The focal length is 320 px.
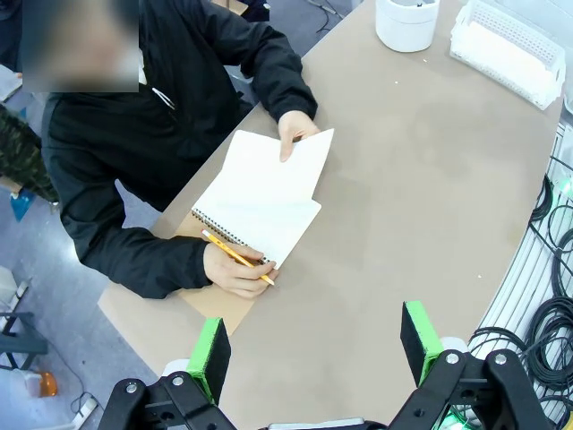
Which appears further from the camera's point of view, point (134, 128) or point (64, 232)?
point (64, 232)

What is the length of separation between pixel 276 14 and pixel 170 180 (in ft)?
6.478

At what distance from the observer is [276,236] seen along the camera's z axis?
56.7cm

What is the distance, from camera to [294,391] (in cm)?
48.3

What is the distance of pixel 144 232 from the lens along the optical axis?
1.901 feet

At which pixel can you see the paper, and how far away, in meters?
(277,166), 0.584 meters

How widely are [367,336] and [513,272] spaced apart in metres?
0.402

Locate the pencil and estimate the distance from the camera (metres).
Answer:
(236, 257), 0.512 metres

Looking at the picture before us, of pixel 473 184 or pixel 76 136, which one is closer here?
pixel 76 136

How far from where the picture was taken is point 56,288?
1.628 metres

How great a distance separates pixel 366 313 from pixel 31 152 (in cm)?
186.9

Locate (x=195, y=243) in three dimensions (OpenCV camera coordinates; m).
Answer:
(-0.152, 0.040, 0.531)

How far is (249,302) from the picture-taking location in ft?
1.772

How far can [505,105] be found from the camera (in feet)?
1.877

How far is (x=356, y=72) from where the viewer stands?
25.65 inches

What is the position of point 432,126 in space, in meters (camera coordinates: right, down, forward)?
(0.293, -0.185, 0.584)

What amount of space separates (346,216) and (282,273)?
0.148 metres

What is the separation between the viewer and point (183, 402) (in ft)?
0.273

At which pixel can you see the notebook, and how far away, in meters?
(269,224), 0.576 meters
